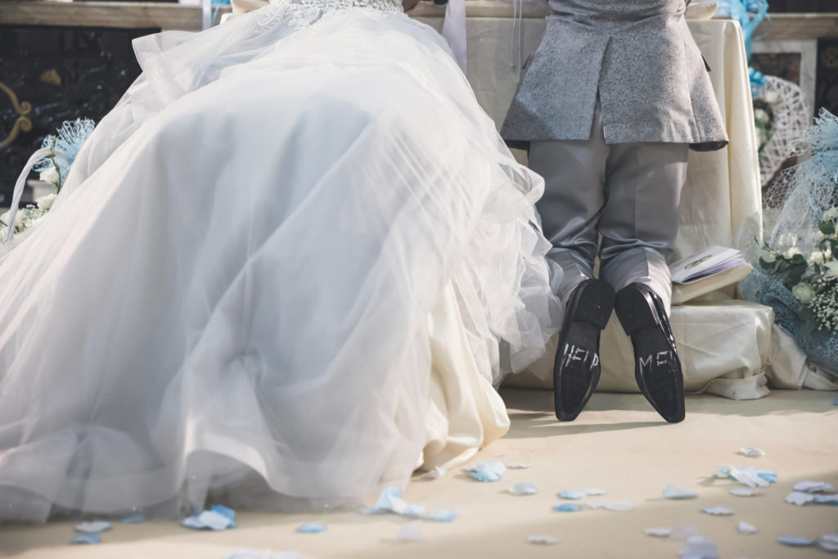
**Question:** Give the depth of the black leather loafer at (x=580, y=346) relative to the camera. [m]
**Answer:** Its depth is about 2.529 m.

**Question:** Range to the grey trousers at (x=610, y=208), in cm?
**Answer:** Its depth is about 287.5 cm.

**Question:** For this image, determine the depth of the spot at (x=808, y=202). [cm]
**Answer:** It's 306.4 cm away.

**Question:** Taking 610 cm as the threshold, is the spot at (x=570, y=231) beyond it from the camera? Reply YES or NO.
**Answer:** NO

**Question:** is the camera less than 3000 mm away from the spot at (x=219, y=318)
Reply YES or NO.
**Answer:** YES

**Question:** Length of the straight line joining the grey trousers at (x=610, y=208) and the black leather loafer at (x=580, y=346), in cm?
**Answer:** 46.8 cm

